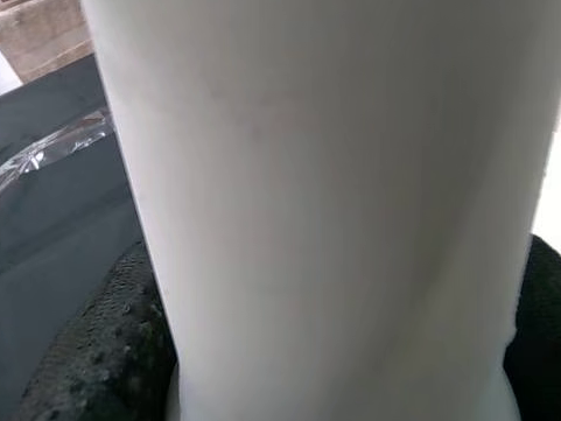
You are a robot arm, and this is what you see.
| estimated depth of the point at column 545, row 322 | 6 cm |
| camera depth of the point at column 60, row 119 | 47 cm |
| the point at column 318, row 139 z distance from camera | 5 cm |
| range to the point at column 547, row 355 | 6 cm |
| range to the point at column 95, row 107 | 47 cm |
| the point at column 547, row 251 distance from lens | 7 cm |
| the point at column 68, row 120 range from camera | 47 cm |
